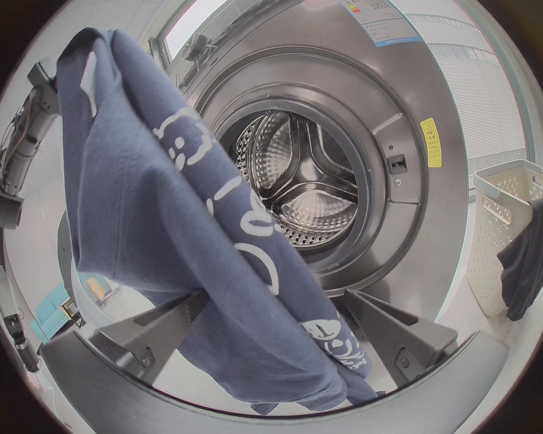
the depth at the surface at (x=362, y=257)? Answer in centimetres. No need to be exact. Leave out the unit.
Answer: 21
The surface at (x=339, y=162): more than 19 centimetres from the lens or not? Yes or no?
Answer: Yes
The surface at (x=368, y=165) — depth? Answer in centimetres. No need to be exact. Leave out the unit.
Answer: 15
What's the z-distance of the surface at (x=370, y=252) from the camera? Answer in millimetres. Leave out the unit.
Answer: 199
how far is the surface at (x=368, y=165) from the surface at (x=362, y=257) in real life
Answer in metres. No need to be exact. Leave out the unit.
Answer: 0.14
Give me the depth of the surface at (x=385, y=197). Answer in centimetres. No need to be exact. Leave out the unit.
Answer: 16
